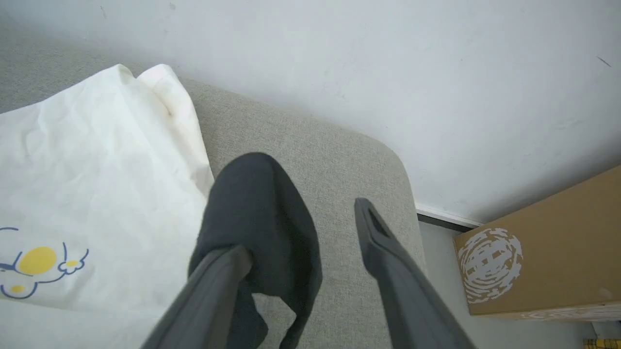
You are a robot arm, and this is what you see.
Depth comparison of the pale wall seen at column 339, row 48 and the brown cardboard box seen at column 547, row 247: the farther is the brown cardboard box.
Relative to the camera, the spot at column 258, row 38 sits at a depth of 393 mm.
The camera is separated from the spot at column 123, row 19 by 391 mm.
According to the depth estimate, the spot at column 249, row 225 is 91 mm from the camera.
